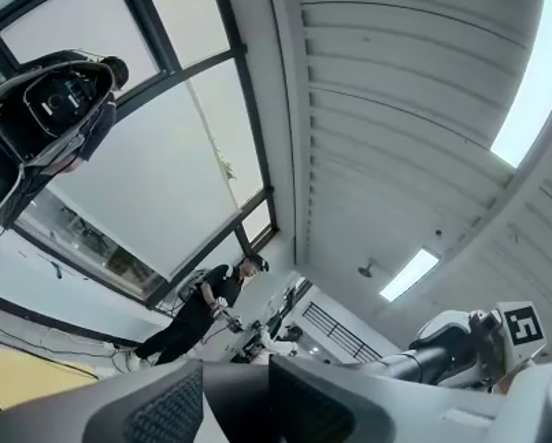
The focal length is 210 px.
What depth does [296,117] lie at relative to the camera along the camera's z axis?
1941 mm

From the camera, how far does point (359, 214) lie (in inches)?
100.93

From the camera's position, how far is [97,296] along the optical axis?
1155mm

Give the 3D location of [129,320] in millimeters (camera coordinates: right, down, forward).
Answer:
(-1325, 881, 1439)

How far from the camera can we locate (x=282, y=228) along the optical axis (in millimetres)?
3558

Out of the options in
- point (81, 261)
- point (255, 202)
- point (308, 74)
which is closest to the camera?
point (81, 261)

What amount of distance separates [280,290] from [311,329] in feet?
9.862

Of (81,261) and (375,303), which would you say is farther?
(375,303)

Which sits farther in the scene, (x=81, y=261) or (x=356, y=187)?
(x=356, y=187)

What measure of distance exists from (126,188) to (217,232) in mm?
1243

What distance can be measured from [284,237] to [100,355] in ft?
10.010

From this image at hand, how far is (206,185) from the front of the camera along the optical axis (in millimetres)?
2008

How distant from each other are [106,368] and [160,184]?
1606 millimetres

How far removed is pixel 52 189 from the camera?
863 mm

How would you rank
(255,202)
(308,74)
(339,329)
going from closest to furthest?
(308,74) < (255,202) < (339,329)

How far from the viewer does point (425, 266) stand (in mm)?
1788

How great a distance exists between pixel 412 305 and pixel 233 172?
10.226ft

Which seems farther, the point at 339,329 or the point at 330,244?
the point at 339,329

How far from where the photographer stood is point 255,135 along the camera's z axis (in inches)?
87.21

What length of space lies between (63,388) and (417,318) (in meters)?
3.968

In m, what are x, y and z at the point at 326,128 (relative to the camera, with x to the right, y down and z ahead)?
(0.520, -0.934, 2.069)

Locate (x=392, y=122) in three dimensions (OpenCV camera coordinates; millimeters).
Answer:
(956, -813, 1603)

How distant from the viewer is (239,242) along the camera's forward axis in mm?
2893
